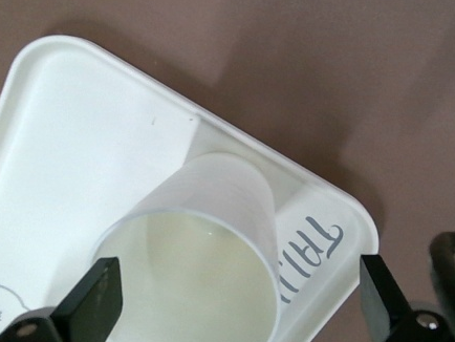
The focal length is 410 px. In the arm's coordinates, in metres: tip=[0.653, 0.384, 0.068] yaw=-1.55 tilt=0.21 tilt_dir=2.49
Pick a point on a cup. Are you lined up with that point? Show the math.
Cup: pixel (195, 319)
Going straight down, the gripper lands at: (259, 193)
Error right in the image ≈ -0.024 m
Error up in the image ≈ -0.042 m
Image right, in the arm's axes = (cos(yaw), sin(yaw)) = (cos(-1.55), sin(-1.55)) = (0.021, -1.000)
Image up, in the arm's axes = (-sin(yaw), cos(yaw)) = (1.000, 0.021)
Move = error right × image right + error up × image up = -0.024 × (0.021, -1.000) + (-0.042) × (1.000, 0.021) = (-0.043, 0.023) m
Goal = tip + move = (0.653, 0.384) + (-0.043, 0.023) = (0.610, 0.407) m
Length of the move = √((-0.043)² + 0.023²) = 0.049 m
Lined up (within 0.02 m)? 0.049 ≥ 0.02, so no
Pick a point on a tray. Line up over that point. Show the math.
Tray: pixel (86, 133)
Going straight down, the gripper lands at: (259, 193)
Error right in the image ≈ -0.099 m
Error up in the image ≈ 0.030 m
Image right, in the arm's axes = (cos(yaw), sin(yaw)) = (cos(-1.55), sin(-1.55)) = (0.021, -1.000)
Image up, in the arm's axes = (-sin(yaw), cos(yaw)) = (1.000, 0.021)
Move = error right × image right + error up × image up = -0.099 × (0.021, -1.000) + 0.030 × (1.000, 0.021) = (0.028, 0.100) m
Goal = tip + move = (0.653, 0.384) + (0.028, 0.100) = (0.681, 0.484) m
Length of the move = √(0.028² + 0.100²) = 0.104 m
Lined up before the move (within 0.02 m)? 0.104 ≥ 0.02, so no
